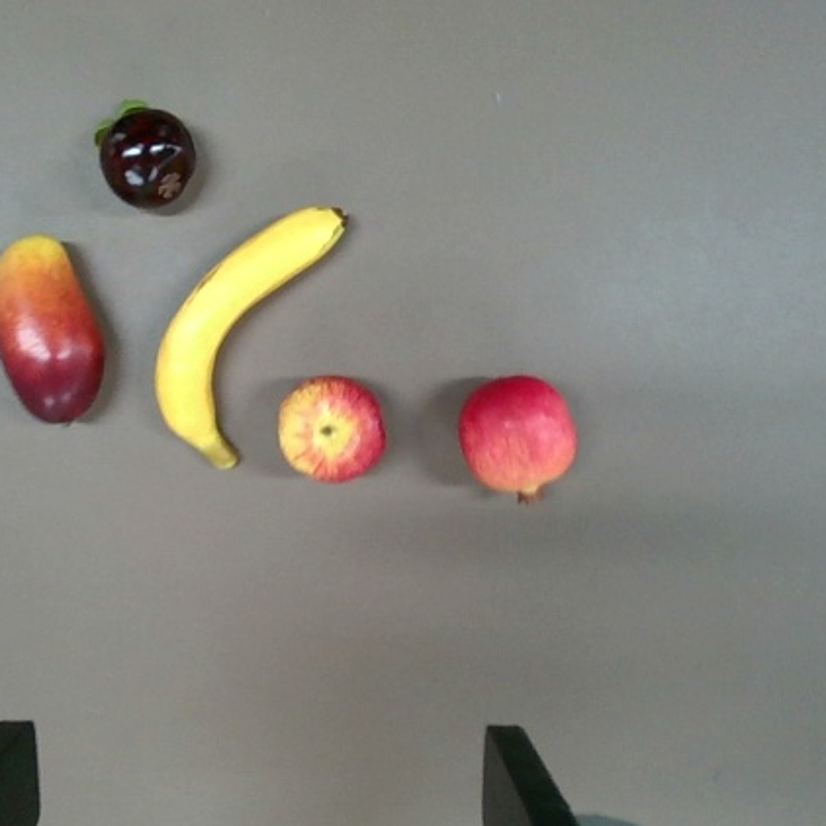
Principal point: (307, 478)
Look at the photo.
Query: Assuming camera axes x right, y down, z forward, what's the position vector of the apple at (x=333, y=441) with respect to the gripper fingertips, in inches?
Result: (1.1, -3.4, 12.7)
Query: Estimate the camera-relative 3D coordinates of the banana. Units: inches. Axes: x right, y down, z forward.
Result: (-0.1, -6.2, 19.3)
